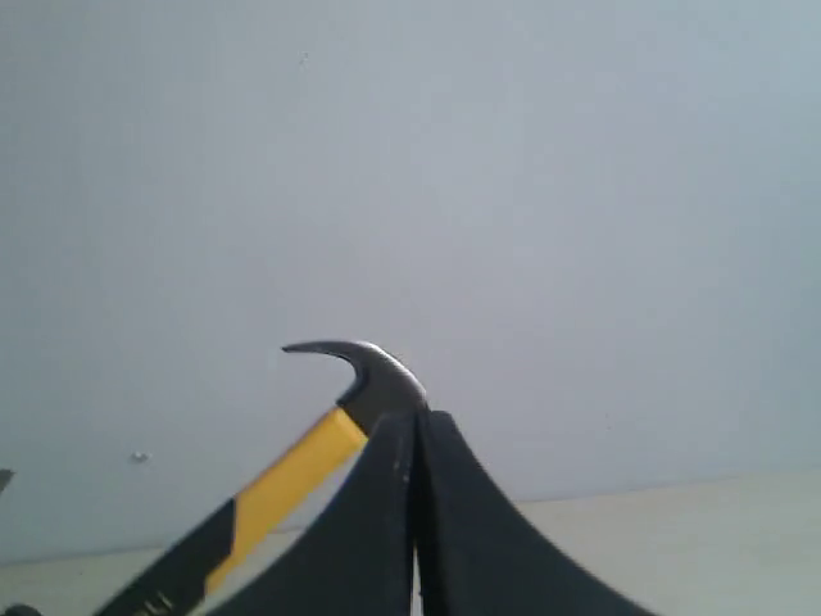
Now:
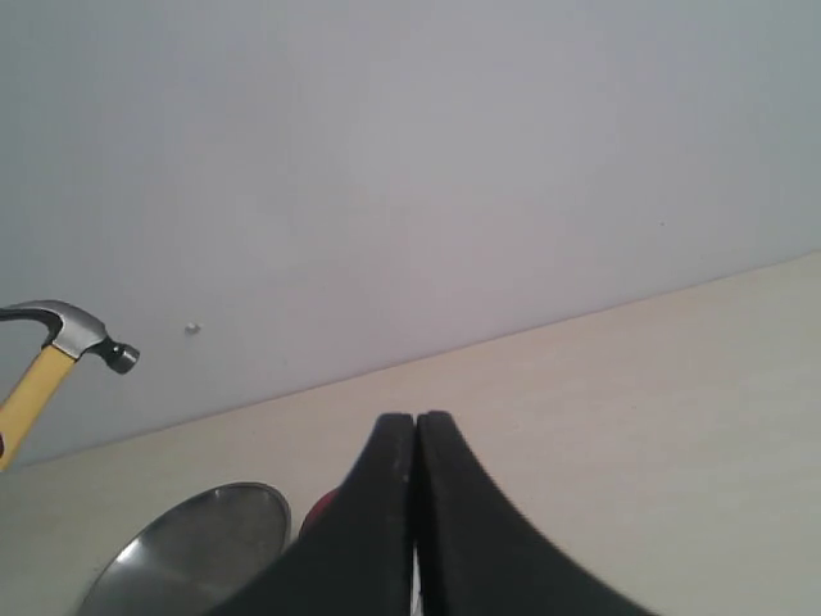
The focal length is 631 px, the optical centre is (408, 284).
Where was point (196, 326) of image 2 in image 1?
[143, 455]
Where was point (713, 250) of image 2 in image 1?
[654, 461]
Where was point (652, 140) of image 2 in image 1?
[607, 354]
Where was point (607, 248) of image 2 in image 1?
[558, 443]
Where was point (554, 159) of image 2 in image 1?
[519, 355]
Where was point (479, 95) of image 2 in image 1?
[459, 289]
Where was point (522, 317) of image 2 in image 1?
hidden
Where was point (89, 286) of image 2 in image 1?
[46, 401]
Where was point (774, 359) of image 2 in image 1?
[702, 585]
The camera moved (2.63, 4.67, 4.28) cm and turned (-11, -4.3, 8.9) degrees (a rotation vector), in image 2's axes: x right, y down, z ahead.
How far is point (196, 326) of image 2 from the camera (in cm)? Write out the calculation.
Match in image 1: (143, 455)
Lens distortion: small
Without the rotation = (143, 455) rotated by (11, 4.3, -8.9) degrees = (224, 360)
Parallax in y = 360 - 326 = 34 px
Pixels from centre = 360 - 284 = 76 px
Depth = (focal length × move down - pixels from centre × move ahead) / parallax = (631 × 4.67 - 76 × 4.28) / 34 = (2946.77 - 325.28) / 34 = 2621.49 / 34 = 77.1 cm
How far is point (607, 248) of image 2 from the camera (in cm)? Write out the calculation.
Match in image 1: (558, 443)
Lens distortion: small
Without the rotation = (558, 443) rotated by (11, 4.3, -8.9) degrees = (618, 293)
Parallax in y = 293 - 248 = 45 px
Pixels from centre = 293 - 284 = 9 px
Depth = (focal length × move down - pixels from centre × move ahead) / parallax = (631 × 4.67 - 9 × 4.28) / 45 = (2946.77 - 38.52) / 45 = 2908.25 / 45 = 64.6 cm
